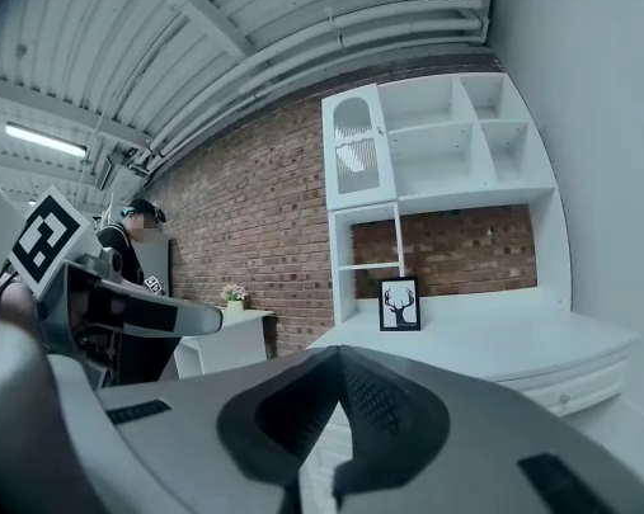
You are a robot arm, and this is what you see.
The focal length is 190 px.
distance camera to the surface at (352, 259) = 104.0 cm.
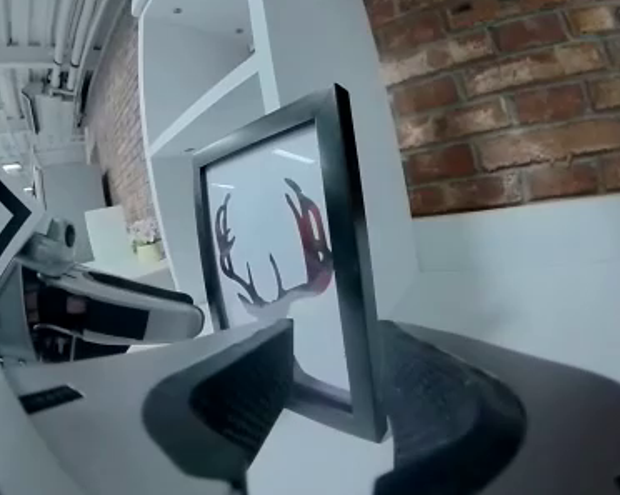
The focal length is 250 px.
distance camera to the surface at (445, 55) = 29.0 cm.
